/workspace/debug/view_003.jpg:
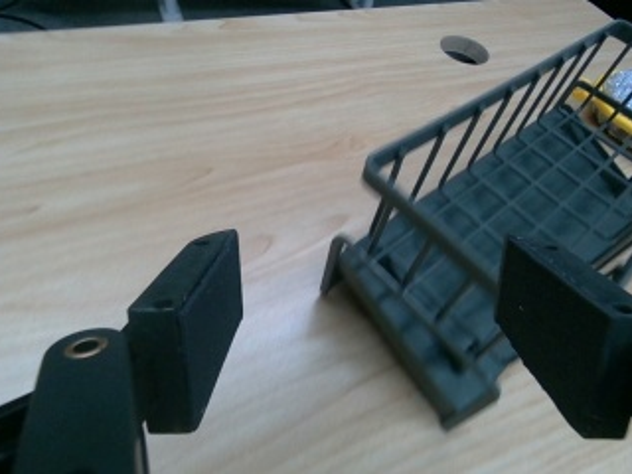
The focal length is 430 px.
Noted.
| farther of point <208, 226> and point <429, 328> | point <208, 226> |
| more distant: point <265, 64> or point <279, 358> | point <265, 64> |
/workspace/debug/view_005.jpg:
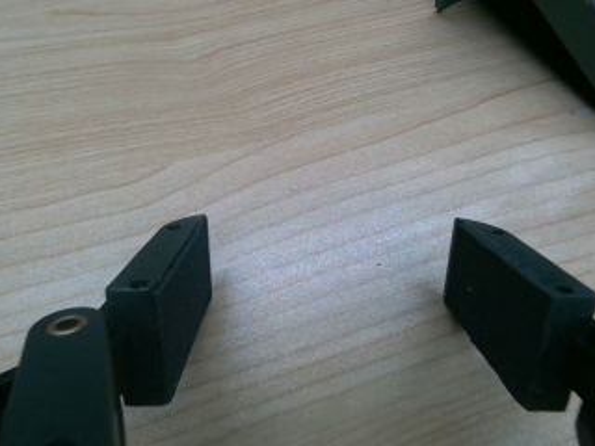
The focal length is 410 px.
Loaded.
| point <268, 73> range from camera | 15.3 cm |
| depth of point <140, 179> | 12.9 cm |
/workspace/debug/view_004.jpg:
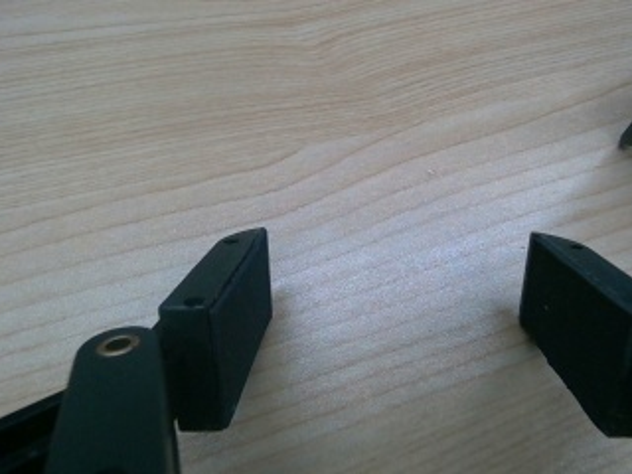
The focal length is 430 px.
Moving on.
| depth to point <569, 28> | 16.1 cm |
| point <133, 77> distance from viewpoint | 15.9 cm |
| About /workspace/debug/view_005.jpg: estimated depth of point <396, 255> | 11.9 cm |
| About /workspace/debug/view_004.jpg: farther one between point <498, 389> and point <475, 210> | point <475, 210> |
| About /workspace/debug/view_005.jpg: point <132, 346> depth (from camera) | 6.7 cm |
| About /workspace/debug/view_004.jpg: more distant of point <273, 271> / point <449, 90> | point <449, 90> |
